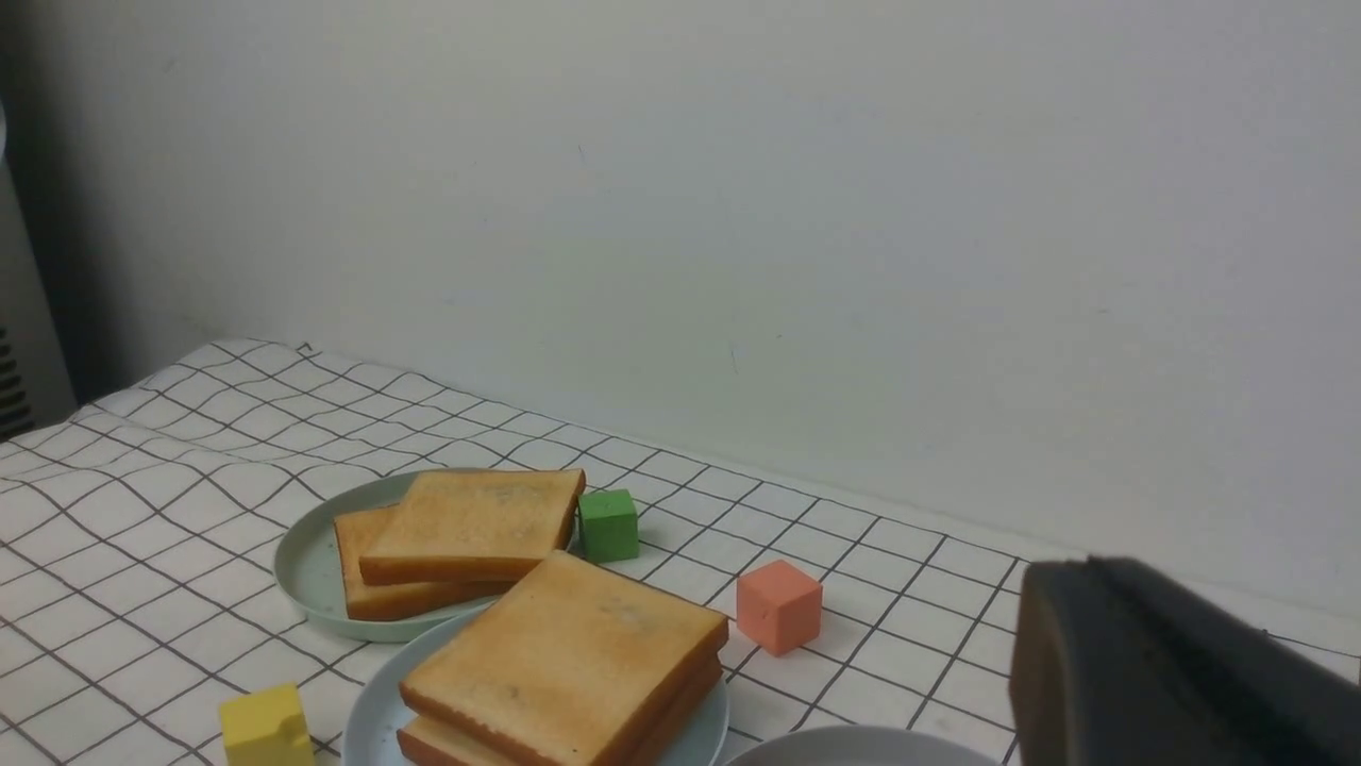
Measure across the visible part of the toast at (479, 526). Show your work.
Real size ≈ 11.6 cm
Edge pixels: (386, 528), (571, 526)
Size in the image = √((571 - 386)² + (528 - 526)²) = 185 px
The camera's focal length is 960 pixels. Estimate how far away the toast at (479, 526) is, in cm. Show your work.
Depth = focal length · real size / size in the image = 960 · 11.6 / 185 = 60.2 cm
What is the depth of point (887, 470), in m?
0.698
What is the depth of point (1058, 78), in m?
0.544
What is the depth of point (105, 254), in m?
1.110
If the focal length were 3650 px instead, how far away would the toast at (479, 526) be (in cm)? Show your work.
Depth = focal length · real size / size in the image = 3650 · 11.6 / 185 = 228.9 cm
